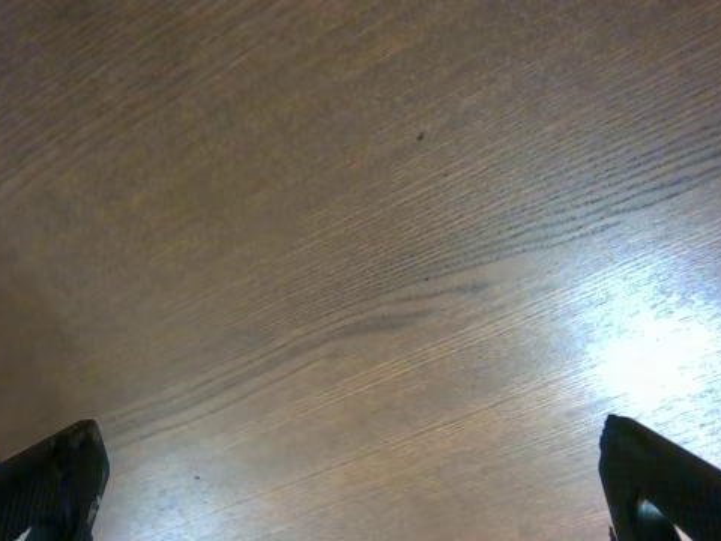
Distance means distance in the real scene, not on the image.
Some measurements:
straight-line distance the point at (226, 59) to the point at (153, 293): 140 mm
foreground pick, the point at (533, 404) vs the point at (226, 59): the point at (226, 59)
distance from camera to the point at (223, 307): 289 mm
the point at (153, 293) observed depth: 287 mm
the point at (416, 432) observed depth: 313 mm
the point at (530, 134) depth (from camera): 254 mm
